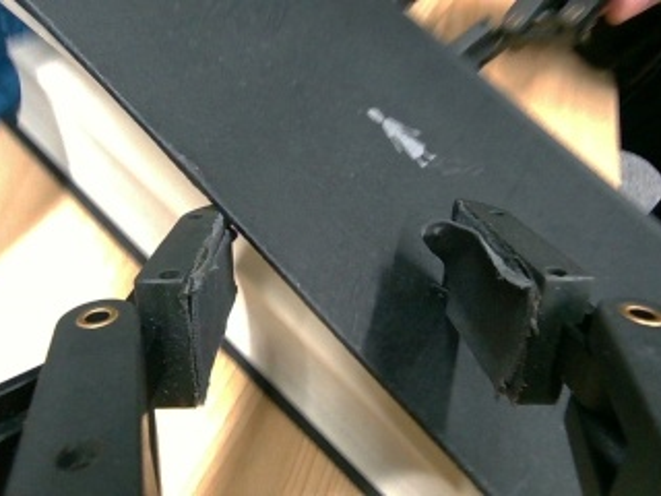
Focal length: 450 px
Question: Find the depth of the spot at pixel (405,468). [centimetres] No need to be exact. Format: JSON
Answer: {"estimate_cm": 13}

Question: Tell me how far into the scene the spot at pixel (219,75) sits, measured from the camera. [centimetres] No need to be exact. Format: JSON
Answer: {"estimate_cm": 13}

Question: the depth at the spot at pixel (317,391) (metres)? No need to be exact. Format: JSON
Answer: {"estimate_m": 0.13}

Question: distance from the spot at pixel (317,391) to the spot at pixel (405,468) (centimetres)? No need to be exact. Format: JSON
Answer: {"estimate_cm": 3}

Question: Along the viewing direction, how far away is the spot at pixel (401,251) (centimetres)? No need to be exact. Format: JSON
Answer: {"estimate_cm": 12}

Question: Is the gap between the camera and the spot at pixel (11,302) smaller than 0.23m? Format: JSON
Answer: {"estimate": true}

